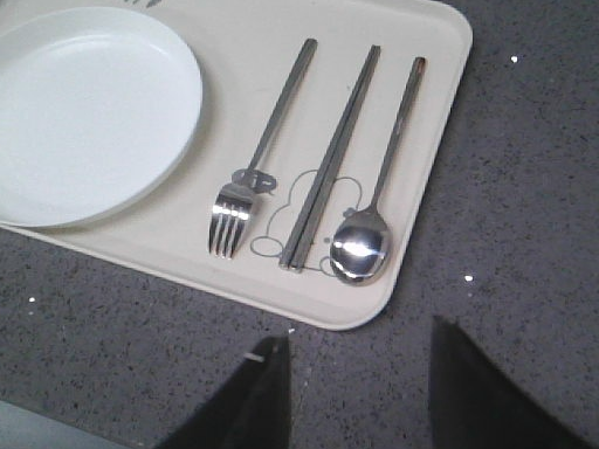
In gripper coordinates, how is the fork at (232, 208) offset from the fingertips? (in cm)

8.1 cm to the left, 5.3 cm down, 24.8 cm forward.

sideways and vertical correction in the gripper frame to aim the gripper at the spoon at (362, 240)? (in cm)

0.1 cm to the right, 6.6 cm down.

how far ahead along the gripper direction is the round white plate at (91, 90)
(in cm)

32.8 cm.

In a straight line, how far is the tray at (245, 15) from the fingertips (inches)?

15.6 in.

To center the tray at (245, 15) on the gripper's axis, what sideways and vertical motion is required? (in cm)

9.0 cm to the left, 6.0 cm up.

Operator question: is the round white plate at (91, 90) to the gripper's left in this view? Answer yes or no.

Yes.

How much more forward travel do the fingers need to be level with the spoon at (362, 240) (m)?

0.229 m.

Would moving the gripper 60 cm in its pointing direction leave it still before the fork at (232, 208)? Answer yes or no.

No.

